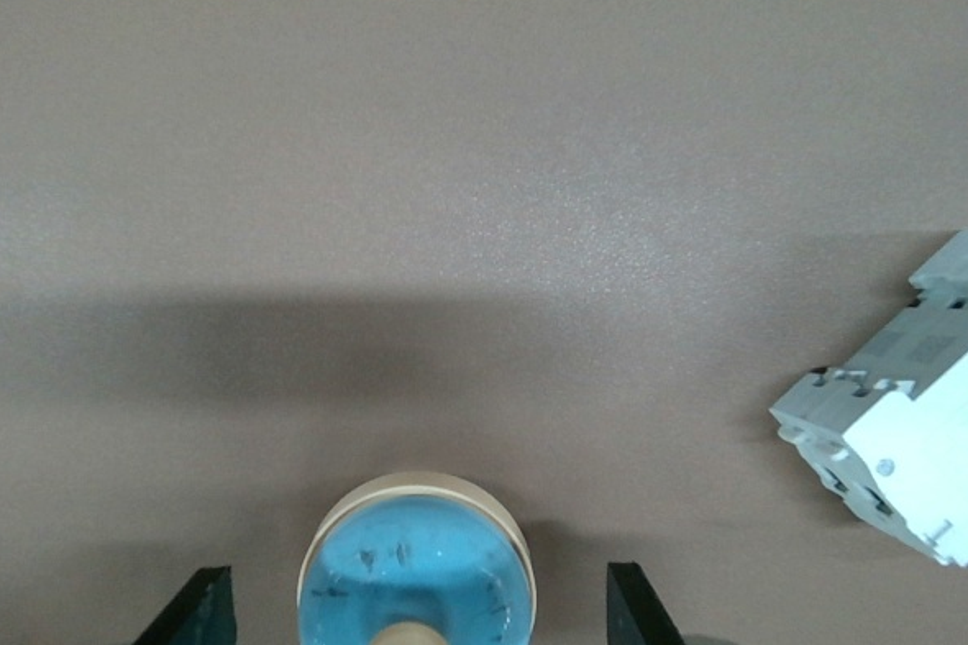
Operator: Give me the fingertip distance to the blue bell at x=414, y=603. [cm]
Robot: about 2.3 centimetres
